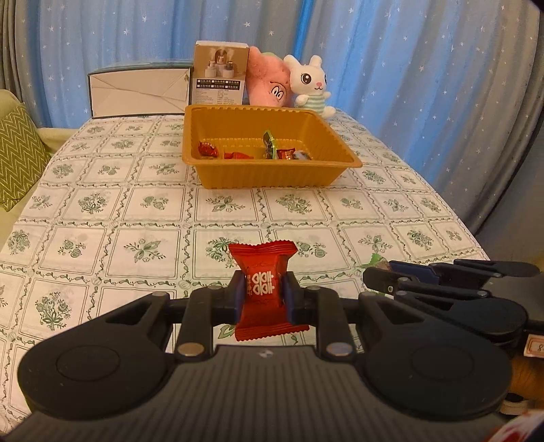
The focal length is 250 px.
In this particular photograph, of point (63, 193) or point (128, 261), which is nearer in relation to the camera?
point (128, 261)

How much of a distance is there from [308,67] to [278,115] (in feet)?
0.744

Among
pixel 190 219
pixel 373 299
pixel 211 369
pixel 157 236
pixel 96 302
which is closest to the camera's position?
pixel 211 369

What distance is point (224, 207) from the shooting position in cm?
34.5

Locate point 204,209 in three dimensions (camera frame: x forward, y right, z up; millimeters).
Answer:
(336, -83, 7)

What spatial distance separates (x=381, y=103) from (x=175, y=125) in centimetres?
76.7

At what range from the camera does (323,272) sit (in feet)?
0.938

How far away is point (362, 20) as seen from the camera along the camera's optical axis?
63.3 centimetres

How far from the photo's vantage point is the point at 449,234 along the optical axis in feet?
1.241

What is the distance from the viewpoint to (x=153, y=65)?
49.3 cm

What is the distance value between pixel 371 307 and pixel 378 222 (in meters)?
0.322

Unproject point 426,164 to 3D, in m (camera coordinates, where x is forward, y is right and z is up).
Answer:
(1.016, 0.766, 0.243)

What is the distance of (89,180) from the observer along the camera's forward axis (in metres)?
0.341

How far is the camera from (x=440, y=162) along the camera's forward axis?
995mm

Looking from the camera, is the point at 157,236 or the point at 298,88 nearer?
the point at 157,236

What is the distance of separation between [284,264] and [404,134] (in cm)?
98.5

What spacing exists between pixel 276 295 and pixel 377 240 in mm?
259

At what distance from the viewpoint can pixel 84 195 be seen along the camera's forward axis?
314 mm

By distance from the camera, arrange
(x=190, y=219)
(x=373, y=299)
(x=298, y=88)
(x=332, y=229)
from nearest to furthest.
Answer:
1. (x=373, y=299)
2. (x=190, y=219)
3. (x=332, y=229)
4. (x=298, y=88)

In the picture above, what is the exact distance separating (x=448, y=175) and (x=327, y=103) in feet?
2.424

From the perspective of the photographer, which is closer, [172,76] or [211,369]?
[211,369]

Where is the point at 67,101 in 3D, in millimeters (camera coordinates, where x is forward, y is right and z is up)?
(839, -942, 542)

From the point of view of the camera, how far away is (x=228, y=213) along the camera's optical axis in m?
0.337
